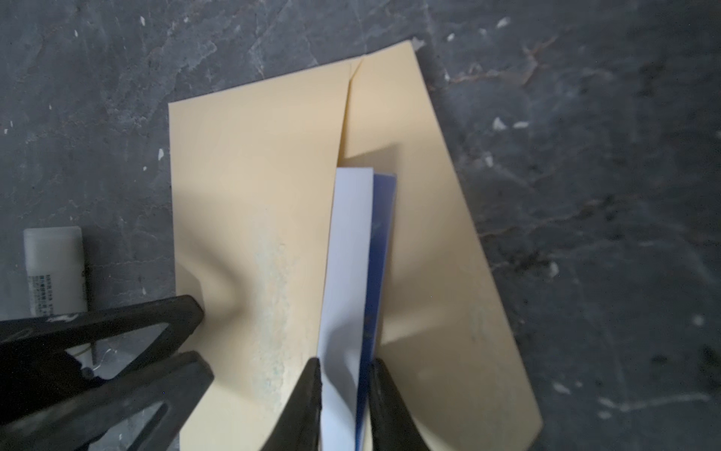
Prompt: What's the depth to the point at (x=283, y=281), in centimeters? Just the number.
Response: 11.0

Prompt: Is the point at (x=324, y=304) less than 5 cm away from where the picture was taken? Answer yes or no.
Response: No.

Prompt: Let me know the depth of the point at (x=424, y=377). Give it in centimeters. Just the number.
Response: 8.8

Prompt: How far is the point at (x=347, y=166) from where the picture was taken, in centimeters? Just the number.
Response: 9.6

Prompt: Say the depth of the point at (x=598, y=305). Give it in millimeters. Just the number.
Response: 70

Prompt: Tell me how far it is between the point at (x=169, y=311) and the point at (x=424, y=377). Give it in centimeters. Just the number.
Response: 11.9

